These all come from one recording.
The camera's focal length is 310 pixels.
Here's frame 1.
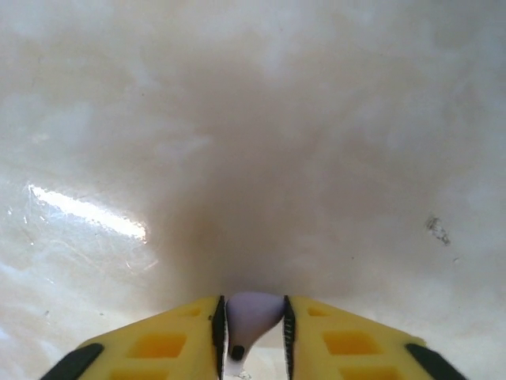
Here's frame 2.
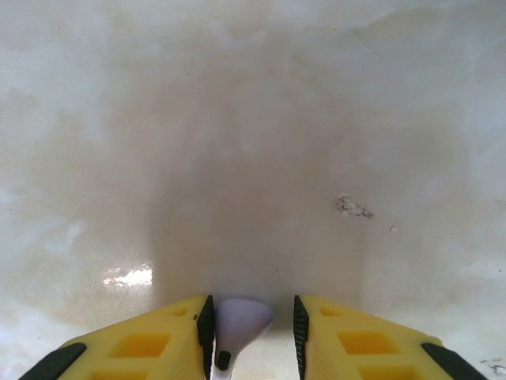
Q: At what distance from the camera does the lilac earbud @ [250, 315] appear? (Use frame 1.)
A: Close to 91 mm.
